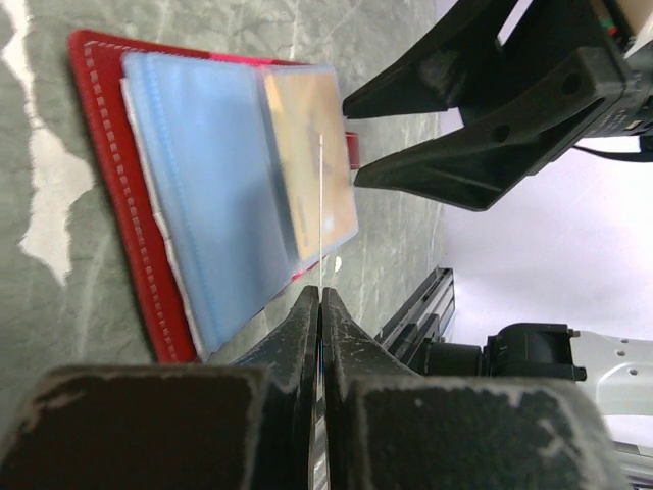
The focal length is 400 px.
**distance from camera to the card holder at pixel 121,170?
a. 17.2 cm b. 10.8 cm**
b. 10.8 cm

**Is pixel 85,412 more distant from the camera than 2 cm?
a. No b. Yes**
b. Yes

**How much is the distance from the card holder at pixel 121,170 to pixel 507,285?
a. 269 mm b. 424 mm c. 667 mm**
c. 667 mm

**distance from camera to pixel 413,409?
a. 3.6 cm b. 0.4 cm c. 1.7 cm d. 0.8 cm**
a. 3.6 cm

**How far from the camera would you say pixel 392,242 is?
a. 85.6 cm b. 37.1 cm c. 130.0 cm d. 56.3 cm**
b. 37.1 cm

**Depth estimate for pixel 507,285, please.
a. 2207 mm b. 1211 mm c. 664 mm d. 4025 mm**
c. 664 mm

